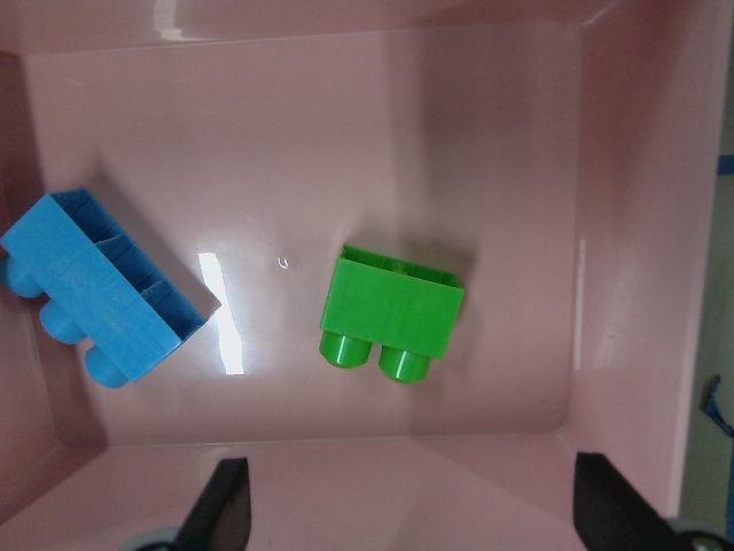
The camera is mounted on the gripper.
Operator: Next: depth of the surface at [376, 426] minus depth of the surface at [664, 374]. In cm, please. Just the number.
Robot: 10.6
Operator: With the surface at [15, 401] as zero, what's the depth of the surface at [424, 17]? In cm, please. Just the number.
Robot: -4.0
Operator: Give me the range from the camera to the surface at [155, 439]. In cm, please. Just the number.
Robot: 31.3
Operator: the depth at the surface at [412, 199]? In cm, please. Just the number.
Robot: 27.7
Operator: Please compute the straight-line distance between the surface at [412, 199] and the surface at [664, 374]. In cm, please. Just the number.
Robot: 14.0
